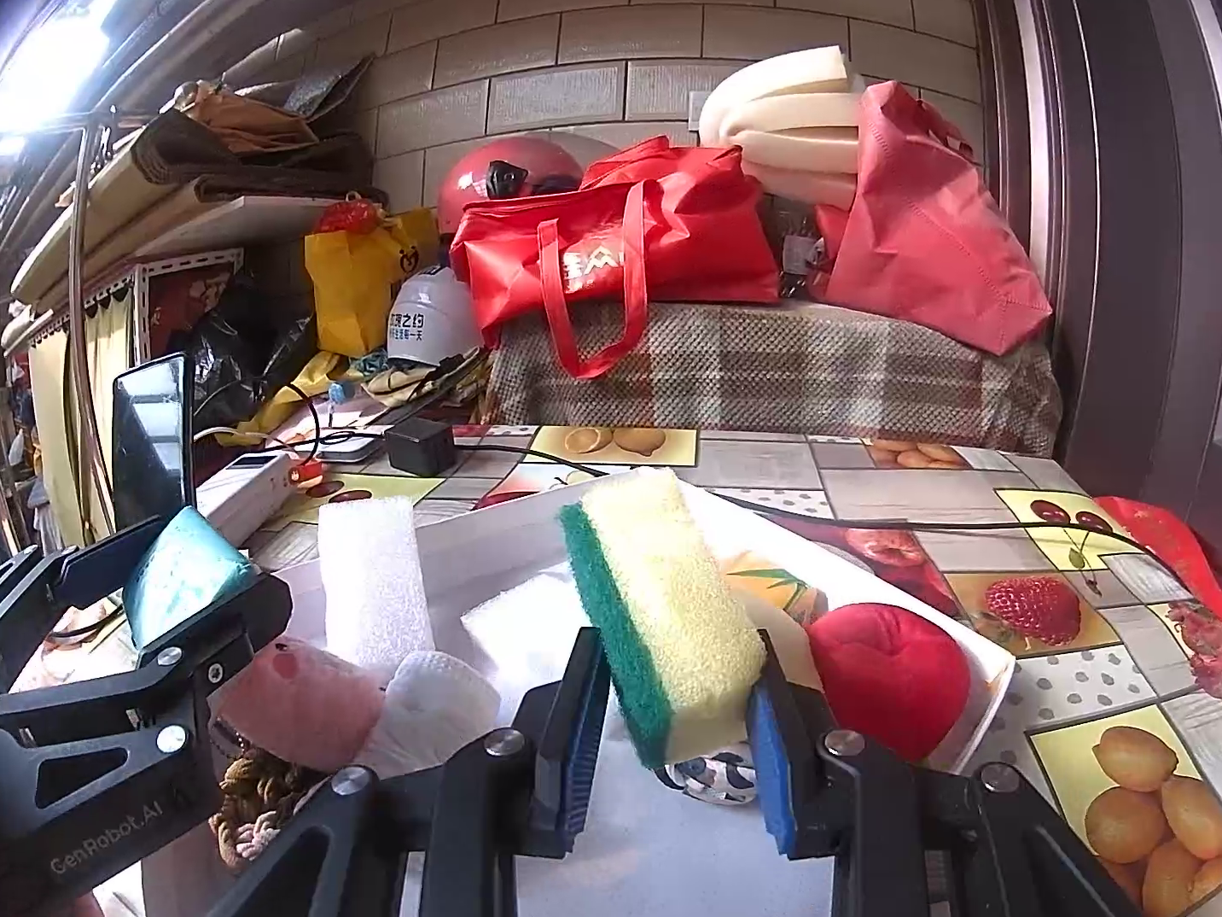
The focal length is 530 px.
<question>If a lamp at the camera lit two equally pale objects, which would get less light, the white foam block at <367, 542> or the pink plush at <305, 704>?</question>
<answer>the white foam block</answer>
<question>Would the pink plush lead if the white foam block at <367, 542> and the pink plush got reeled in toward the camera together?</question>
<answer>yes</answer>
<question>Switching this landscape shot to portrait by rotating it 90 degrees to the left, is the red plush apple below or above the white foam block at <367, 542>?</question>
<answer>above</answer>
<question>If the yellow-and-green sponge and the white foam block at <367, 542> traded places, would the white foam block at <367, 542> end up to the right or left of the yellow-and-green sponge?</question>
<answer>right</answer>
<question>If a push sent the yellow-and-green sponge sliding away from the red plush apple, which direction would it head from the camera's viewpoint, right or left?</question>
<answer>left</answer>
